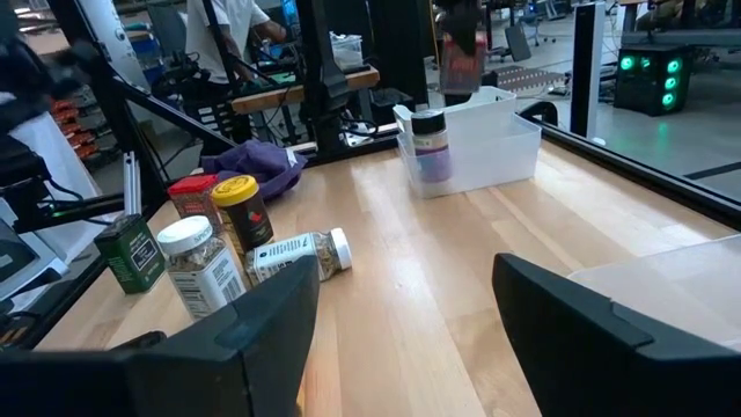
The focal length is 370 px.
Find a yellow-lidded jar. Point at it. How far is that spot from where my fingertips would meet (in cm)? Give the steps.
Where the fingertips would meet: pixel (407, 268), depth ≈ 10.9 cm
Yellow-lidded jar: pixel (235, 195), depth ≈ 39.6 cm
Ahead = object depth − fingertip depth = 39.6 − 10.9 = 28.7 cm
Right of the fingertips ≈ -15.4 cm
Down from the fingertips ≈ -2.9 cm
Straight-line distance = √(ahead² + right² + down²) = √(28.7² + (-15.4)² + (-2.9)²) = 32.7 cm
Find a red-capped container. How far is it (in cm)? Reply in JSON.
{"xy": [189, 191], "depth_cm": 53.6}
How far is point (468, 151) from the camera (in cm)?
50.8
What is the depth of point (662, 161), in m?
2.488
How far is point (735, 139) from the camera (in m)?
2.569
